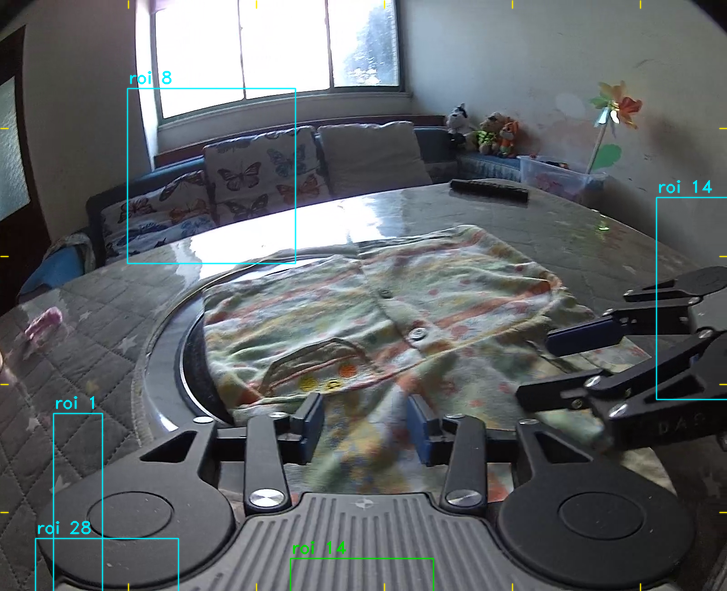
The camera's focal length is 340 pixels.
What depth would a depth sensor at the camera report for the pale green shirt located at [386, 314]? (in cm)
28.1 cm
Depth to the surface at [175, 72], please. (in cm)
171.5 cm
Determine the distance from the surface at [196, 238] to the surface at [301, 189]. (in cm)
128.3 cm
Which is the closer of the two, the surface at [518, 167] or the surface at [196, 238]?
the surface at [196, 238]
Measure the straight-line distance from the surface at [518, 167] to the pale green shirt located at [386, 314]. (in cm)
177.4 cm
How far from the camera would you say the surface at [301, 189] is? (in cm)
165.5 cm
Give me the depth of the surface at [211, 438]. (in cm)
8.4 cm
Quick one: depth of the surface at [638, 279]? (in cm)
31.8 cm
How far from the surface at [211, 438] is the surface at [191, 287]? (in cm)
31.8 cm
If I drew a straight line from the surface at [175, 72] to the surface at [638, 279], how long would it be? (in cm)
289.5 cm
